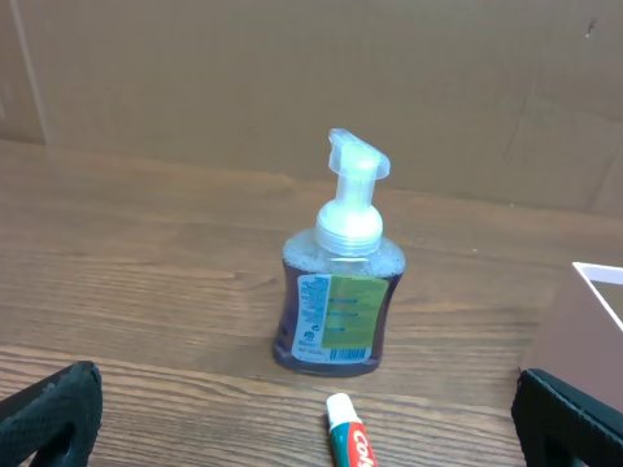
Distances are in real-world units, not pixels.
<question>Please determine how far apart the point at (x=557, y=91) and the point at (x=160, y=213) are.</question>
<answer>approximately 519 millimetres</answer>
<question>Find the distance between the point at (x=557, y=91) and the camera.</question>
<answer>approximately 536 millimetres</answer>
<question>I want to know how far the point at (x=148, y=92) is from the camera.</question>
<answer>approximately 570 millimetres</answer>
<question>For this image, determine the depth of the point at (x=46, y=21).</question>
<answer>approximately 531 millimetres</answer>
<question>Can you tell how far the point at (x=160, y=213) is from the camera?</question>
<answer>approximately 493 millimetres</answer>
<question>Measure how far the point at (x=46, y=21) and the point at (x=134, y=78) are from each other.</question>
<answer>approximately 122 millimetres</answer>
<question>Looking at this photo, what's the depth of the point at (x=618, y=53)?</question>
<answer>approximately 509 millimetres</answer>
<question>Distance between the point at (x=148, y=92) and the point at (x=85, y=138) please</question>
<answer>approximately 128 millimetres</answer>
